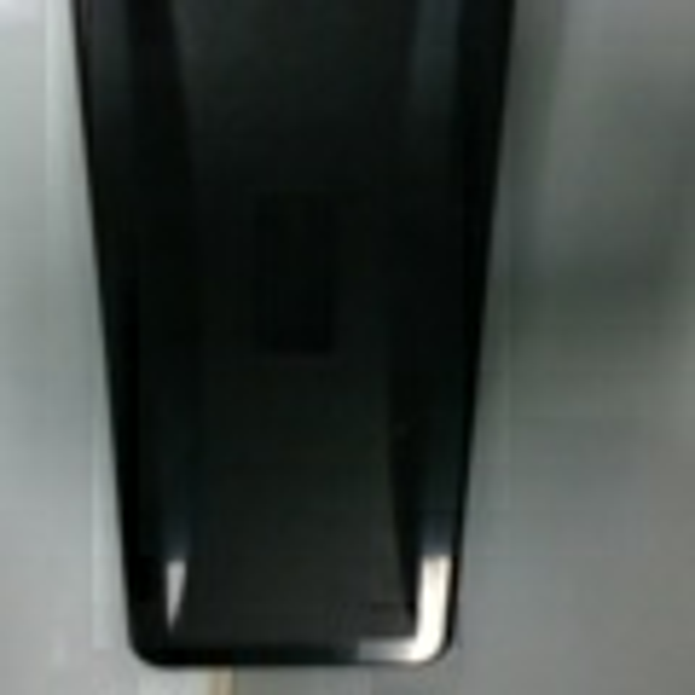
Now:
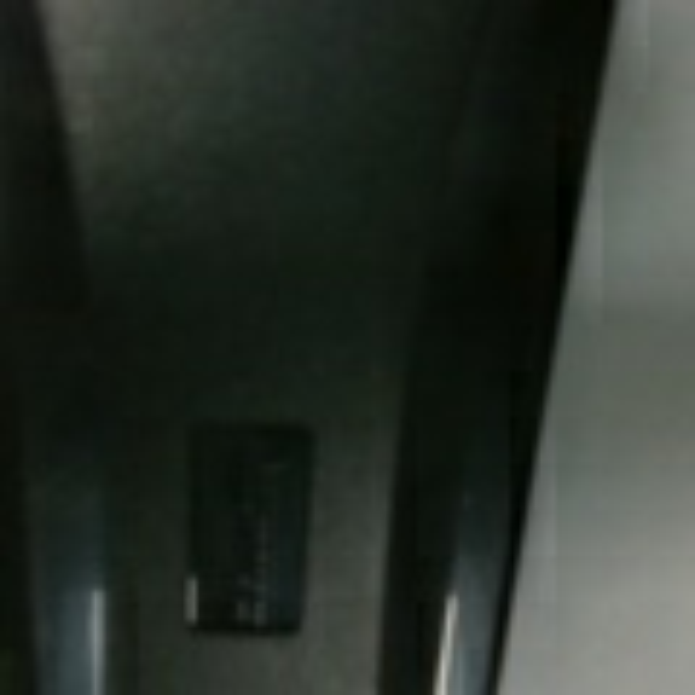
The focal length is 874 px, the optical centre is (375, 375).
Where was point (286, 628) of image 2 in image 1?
[324, 354]
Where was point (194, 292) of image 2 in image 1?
[252, 94]
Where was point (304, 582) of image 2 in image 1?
[335, 318]
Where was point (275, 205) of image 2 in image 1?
[305, 26]
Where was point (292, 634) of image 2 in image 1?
[329, 358]
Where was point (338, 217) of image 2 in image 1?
[348, 33]
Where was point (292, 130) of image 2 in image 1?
out of view
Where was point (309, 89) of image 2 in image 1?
out of view
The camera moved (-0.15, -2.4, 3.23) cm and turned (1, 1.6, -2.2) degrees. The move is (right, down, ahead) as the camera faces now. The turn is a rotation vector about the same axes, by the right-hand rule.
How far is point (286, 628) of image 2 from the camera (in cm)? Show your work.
In image 1: (324, 354)
Lens distortion: small
Corrected for the turn = (324, 354) rotated by (-1, -1.6, 2.2) degrees = (300, 367)
Shift in y = 367 - 628 = -261 px
Pixels from centre = 367 - 375 = -8 px
Depth = (focal length × move down - pixels from centre × move ahead) / shift = (874 × (-2.4) - (-8) × 3.23) / (-261) = (-2097.6 - (-25.84)) / (-261) = -2071.76 / (-261) = 7.9 cm
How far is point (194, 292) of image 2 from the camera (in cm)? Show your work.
In image 1: (252, 94)
Lens distortion: small
Corrected for the turn = (252, 94) rotated by (-1, -1.6, 2.2) degrees = (238, 105)
Shift in y = 105 - 292 = -187 px
Pixels from centre = 105 - 375 = -270 px
Depth = (focal length × move down - pixels from centre × move ahead) / shift = (874 × (-2.4) - (-270) × 3.23) / (-187) = (-2097.6 - (-872.1)) / (-187) = -1225.5 / (-187) = 6.6 cm
